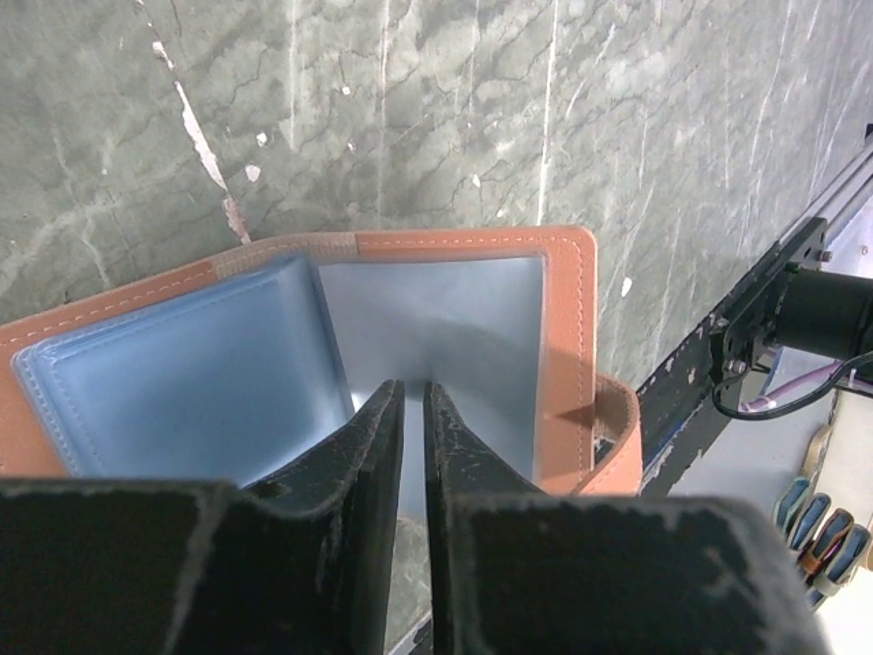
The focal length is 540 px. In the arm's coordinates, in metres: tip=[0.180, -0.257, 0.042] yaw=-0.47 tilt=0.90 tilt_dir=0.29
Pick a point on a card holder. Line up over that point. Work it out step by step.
Card holder: pixel (216, 381)
Where the gripper would land: (425, 391)
Error right in the image ~ -0.051 m
Error up in the image ~ 0.011 m
Image right, in the arm's axes = (cos(yaw), sin(yaw)) = (cos(-0.47), sin(-0.47)) = (0.892, -0.453)
Image up, in the arm's axes = (-sin(yaw), cos(yaw)) = (0.453, 0.892)
Move = error right * image right + error up * image up = -0.051 * (0.892, -0.453) + 0.011 * (0.453, 0.892) = (-0.041, 0.033) m
Goal = tip + move = (0.180, -0.257) + (-0.041, 0.033) = (0.139, -0.224) m
Distance to move = sqrt((-0.041)**2 + 0.033**2) = 0.053 m
Lined up before moving (within 0.02 m)? 0.053 >= 0.02, so no
